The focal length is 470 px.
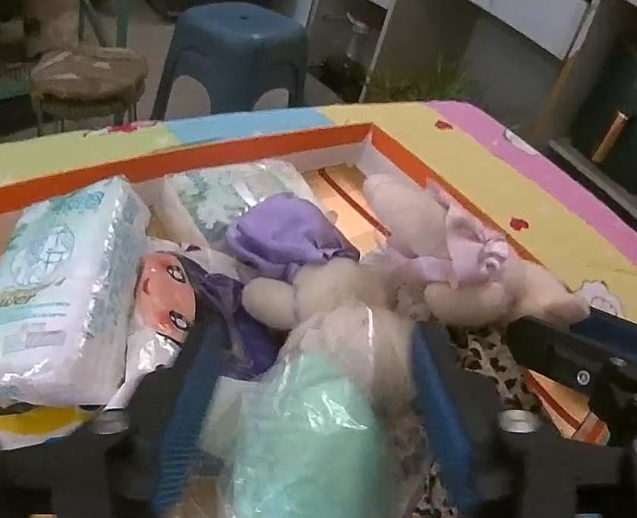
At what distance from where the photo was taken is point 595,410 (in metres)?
0.13

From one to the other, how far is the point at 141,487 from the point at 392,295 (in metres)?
0.12

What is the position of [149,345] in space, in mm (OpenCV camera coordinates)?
(-47, 25, 123)

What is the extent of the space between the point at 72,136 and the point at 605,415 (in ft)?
1.07

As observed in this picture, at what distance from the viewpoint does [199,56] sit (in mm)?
941

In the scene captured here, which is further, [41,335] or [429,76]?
[429,76]

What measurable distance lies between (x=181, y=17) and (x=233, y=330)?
1.00 meters

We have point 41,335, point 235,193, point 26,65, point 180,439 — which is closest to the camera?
point 180,439

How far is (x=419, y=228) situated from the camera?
0.16 meters

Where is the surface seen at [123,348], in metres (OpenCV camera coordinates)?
(-0.054, 0.026, 0.120)

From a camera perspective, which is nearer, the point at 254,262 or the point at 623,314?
the point at 254,262

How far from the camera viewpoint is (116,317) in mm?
121

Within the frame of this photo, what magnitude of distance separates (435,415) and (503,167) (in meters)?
0.34

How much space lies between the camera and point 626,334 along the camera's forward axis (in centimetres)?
17.0

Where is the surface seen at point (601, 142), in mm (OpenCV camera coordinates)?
(581, -223, 805)

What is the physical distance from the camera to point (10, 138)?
1050 mm

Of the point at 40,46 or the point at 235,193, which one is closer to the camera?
the point at 235,193

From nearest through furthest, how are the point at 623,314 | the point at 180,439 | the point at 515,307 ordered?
the point at 180,439, the point at 515,307, the point at 623,314

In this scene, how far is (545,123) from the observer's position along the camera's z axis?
0.86 meters

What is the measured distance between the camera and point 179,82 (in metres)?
1.04

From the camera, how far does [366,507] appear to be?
0.337 feet

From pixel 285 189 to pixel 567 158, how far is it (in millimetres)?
885

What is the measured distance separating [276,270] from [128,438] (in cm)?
10.7
